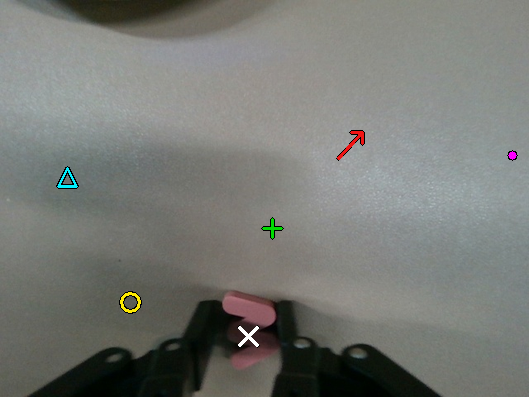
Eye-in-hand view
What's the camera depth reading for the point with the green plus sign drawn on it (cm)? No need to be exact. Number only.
15
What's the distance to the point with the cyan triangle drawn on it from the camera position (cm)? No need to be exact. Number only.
15
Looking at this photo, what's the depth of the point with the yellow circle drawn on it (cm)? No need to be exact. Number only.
16
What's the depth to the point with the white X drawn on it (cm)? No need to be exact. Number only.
15
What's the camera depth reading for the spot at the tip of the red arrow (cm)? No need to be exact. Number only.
15
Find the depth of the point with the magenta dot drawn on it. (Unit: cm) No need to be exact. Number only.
15
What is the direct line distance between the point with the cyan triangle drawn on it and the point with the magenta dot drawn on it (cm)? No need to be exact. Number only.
21
